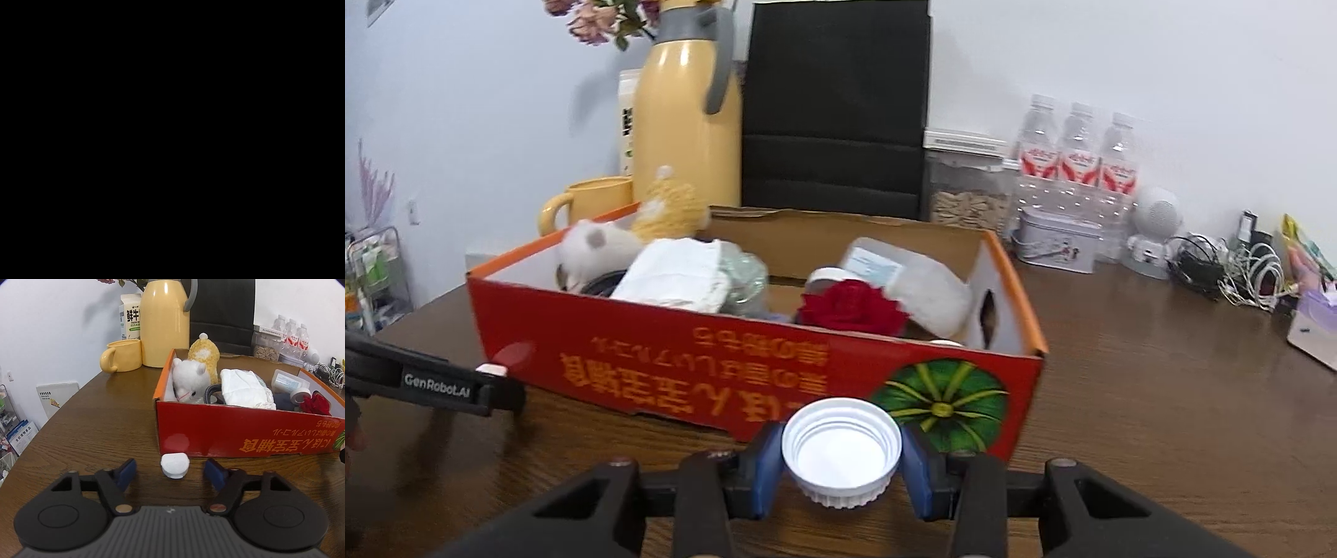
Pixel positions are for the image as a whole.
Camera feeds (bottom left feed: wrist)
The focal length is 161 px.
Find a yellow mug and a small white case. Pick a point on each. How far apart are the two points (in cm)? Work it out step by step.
Yellow mug: at (122, 356), depth ~ 37.7 cm
Small white case: at (175, 465), depth ~ 15.3 cm
Difference in the image plane ~ 25.0 cm
Depth difference = 37.7 - 15.3 = 22.4 cm
Straight-line distance = sqrt(difference in the image plane**2 + depth difference**2) = sqrt(25.0**2 + 22.4**2) = 33.6 cm
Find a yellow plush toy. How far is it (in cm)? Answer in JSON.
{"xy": [203, 354], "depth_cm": 24.6}
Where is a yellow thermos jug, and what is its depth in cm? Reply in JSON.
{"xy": [164, 322], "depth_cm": 34.3}
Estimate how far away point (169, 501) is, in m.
0.134
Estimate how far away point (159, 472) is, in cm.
16.1
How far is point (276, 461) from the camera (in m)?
0.163
